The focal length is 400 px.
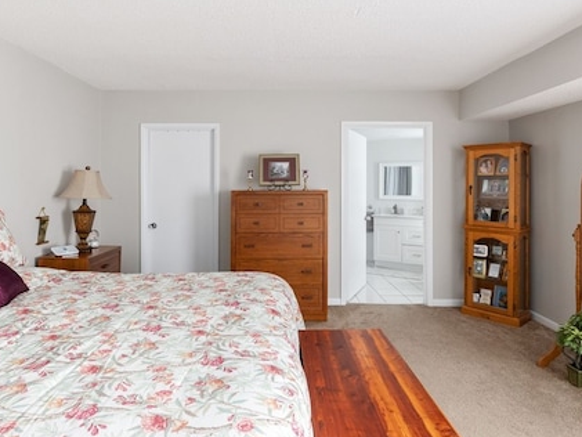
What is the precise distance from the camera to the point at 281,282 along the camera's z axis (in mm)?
2618

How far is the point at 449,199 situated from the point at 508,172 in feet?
2.27

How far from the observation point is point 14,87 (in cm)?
299

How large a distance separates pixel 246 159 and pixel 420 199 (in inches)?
150

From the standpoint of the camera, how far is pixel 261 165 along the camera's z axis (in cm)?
440

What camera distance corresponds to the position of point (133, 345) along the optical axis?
148 centimetres

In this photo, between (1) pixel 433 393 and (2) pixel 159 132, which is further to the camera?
(2) pixel 159 132

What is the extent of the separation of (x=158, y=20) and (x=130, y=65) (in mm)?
1120

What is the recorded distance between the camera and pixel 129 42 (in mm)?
2977

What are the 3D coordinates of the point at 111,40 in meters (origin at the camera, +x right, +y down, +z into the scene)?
(-1.36, -1.34, 2.95)

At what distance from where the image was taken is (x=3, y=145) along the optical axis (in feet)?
9.45

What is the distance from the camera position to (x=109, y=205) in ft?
14.9

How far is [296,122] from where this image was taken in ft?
15.0

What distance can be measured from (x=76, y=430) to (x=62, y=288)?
5.44 ft

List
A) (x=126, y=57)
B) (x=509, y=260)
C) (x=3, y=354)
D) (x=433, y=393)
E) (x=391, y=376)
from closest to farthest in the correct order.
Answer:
(x=3, y=354)
(x=391, y=376)
(x=433, y=393)
(x=126, y=57)
(x=509, y=260)

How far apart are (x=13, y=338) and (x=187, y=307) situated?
2.40 ft

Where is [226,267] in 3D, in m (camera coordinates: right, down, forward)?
(-0.76, 0.56, 4.61)

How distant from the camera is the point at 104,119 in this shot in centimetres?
447

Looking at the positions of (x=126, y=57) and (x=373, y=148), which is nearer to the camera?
(x=126, y=57)

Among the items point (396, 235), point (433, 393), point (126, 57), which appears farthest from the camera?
point (396, 235)

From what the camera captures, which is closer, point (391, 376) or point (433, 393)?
point (391, 376)

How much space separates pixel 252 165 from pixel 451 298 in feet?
8.98

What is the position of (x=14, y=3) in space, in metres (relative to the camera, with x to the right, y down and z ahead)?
(-1.67, -1.30, 2.32)
